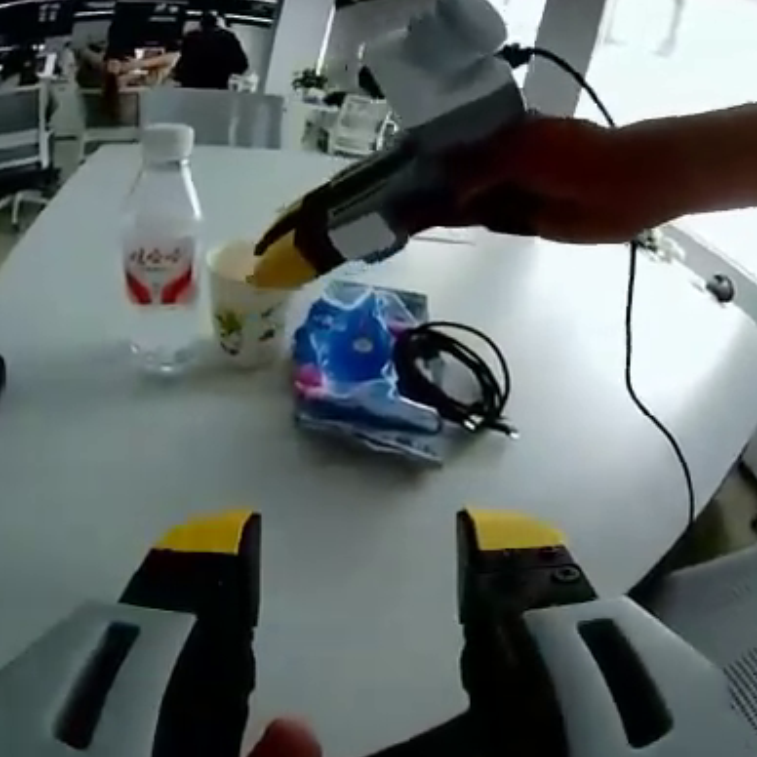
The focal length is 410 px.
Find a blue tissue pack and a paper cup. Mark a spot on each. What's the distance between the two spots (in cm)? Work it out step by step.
Blue tissue pack: at (350, 397), depth ≈ 26.4 cm
Paper cup: at (250, 317), depth ≈ 27.6 cm
Offset across the image ≈ 8.6 cm
Depth offset = 27.6 − 26.4 = 1.2 cm
Total distance = √(offset across the image² + depth offset²) = √(8.6² + 1.2²) = 8.7 cm
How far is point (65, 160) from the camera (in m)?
2.603
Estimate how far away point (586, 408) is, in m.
0.367
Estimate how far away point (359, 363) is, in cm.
31.8
